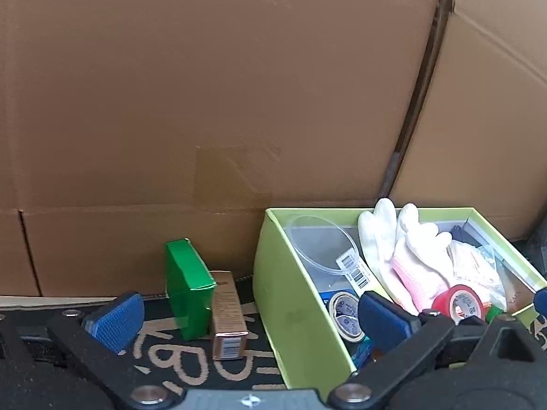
Which side of the small green carton @ (188,290) do I nudge, right or left, so it ends up closer to the middle of the image?
Left
In a per-half count of items, which half's total, right or left, does the small green carton @ (188,290) add to?
Left
